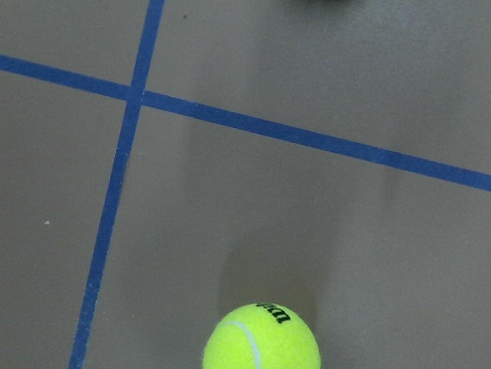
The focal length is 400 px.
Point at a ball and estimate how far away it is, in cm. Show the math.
Location: (262, 359)
Edge pixels: (203, 356), (319, 356)
Span in pixels = 319 - 203 = 116 px
True span ≈ 6.7 cm
Depth = focal length · true span / span in pixels = 400 · 6.7 / 116 = 23.1 cm
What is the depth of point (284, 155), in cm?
26.5
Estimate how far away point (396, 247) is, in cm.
26.5
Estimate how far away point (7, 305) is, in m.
0.286
